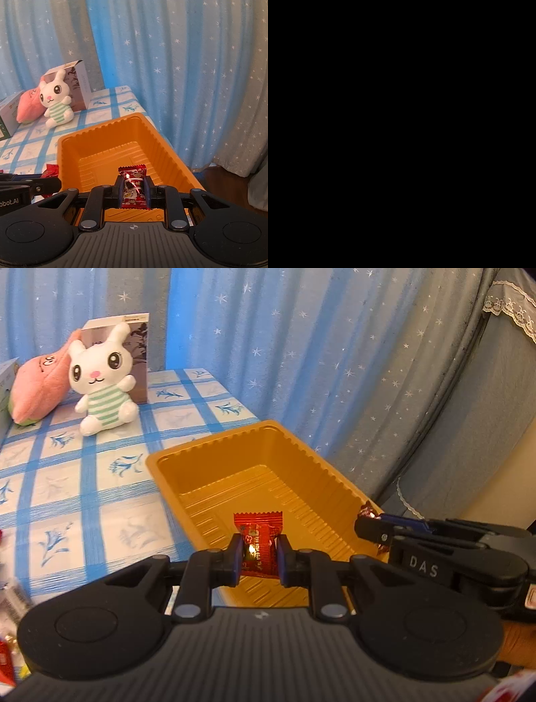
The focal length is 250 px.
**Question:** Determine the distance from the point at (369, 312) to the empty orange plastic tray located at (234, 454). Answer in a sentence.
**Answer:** I get 28.9 inches.

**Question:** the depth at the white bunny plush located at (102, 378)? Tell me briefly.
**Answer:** 12.9 inches or so.

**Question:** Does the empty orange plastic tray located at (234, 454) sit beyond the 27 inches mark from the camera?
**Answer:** no

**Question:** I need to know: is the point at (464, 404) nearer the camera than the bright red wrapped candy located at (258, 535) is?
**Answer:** no

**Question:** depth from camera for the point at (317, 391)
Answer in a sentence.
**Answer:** It's 33.7 inches away.

